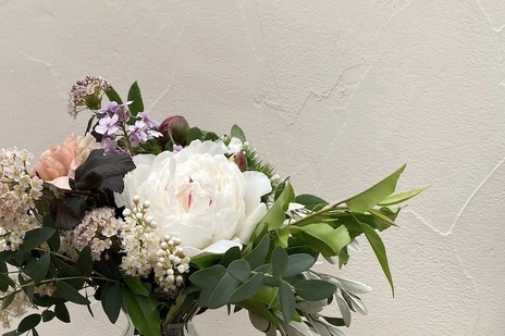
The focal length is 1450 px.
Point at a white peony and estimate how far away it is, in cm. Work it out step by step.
Position in the image: (198, 197)
Endpoints: (126, 174), (262, 216)
Span in pixels = √((262 - 126)² + (216 - 174)²) = 142 px
Actual span ≈ 11.5 cm
Depth = focal length × actual span / span in pixels = 1450 × 11.5 / 142 = 117.4 cm
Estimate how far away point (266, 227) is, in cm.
119.4
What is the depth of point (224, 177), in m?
1.169
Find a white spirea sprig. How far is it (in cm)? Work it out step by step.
Position in the image: (151, 249)
Endpoints: (125, 209), (176, 289)
Span in pixels = √((176 - 125)² + (289 - 209)²) = 95 px
Actual span ≈ 7.6 cm
Depth = focal length × actual span / span in pixels = 1450 × 7.6 / 95 = 116.0 cm
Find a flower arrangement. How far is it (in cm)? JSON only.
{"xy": [147, 250], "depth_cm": 115.6}
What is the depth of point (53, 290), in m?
1.229
